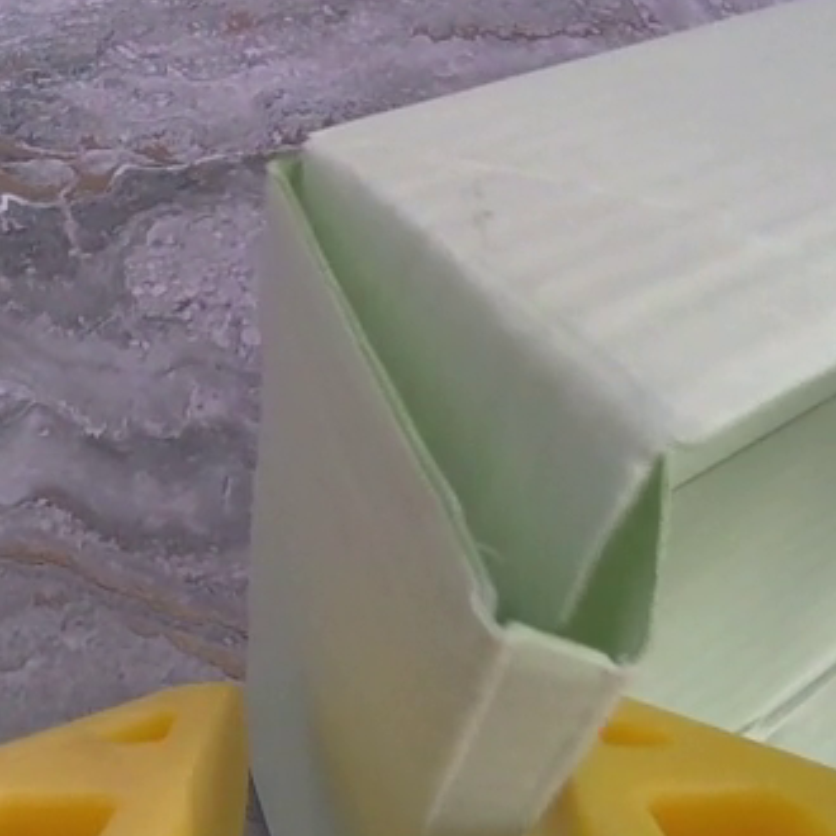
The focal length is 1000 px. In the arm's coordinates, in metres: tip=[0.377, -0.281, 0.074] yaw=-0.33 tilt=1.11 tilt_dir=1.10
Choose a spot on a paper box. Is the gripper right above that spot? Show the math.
Paper box: pixel (677, 363)
Where the gripper would land: (381, 737)
Offset right in the picture ≈ 0.002 m
Offset up in the picture ≈ 0.004 m
Picture right, in the arm's axes = (cos(yaw), sin(yaw)) = (cos(-0.33), sin(-0.33)) = (0.946, -0.324)
Picture up, in the arm's axes = (-sin(yaw), cos(yaw)) = (0.324, 0.946)
Move = offset right × picture right + offset up × picture up = 0.002 × (0.946, -0.324) + 0.004 × (0.324, 0.946) = (0.003, 0.003) m
Target = tip + move = (0.377, -0.281) + (0.003, 0.003) = (0.380, -0.278) m
Length of the move = √(0.003² + 0.003²) = 0.004 m
Lined up (within 0.02 m)? 0.004 < 0.02, so yes
